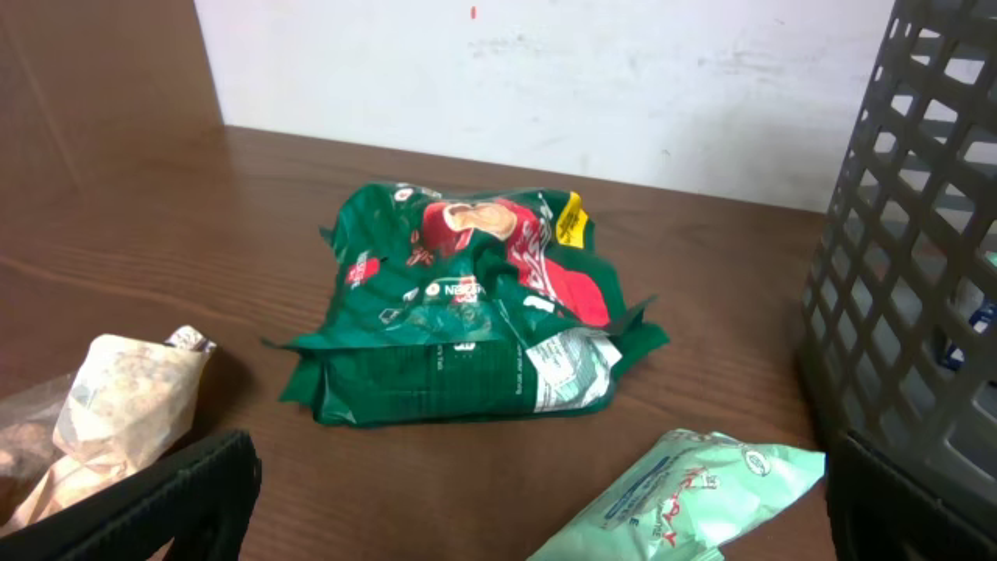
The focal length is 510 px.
1. Distance between end-effector fingertips and the pale green packet?
15.8 cm.
2. Would moving the gripper 7.7 cm in its pointing direction leave it still before the green Nescafe bag at pixel (483, 328)? Write 1 for yes and 0 for no.
1
3. Is the gripper more to the left than the green Nescafe bag at pixel (483, 328) is? Write 1 for yes and 0 for no.
0
